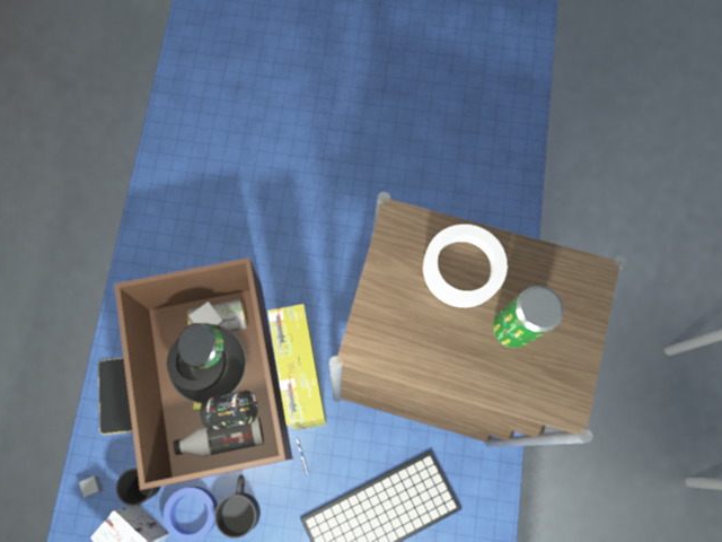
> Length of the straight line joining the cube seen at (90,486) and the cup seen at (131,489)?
0.1 metres
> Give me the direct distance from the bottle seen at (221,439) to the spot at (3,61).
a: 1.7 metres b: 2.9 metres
a
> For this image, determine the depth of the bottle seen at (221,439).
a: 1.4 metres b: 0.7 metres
a
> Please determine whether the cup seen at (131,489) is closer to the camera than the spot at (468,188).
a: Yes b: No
a
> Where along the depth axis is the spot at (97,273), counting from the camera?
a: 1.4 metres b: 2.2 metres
b
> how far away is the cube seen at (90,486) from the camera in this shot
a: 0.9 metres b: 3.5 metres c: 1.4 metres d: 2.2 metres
c
